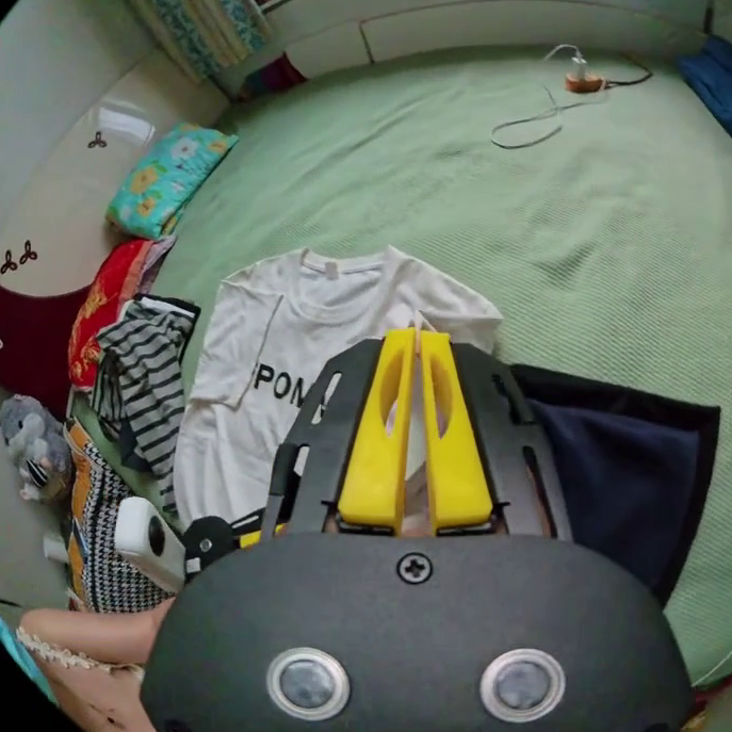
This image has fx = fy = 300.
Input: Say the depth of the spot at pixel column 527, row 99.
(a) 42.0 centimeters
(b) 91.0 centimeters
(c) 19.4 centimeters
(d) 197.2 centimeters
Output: a
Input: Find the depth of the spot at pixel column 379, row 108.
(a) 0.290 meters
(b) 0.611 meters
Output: b
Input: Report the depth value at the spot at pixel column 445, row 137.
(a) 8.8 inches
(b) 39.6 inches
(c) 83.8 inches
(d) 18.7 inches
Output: d
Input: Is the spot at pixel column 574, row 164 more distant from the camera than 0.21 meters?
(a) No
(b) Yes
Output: b
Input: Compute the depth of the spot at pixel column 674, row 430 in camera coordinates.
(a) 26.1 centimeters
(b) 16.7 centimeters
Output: b
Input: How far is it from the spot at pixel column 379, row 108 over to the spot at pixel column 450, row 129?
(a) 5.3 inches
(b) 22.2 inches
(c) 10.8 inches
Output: c
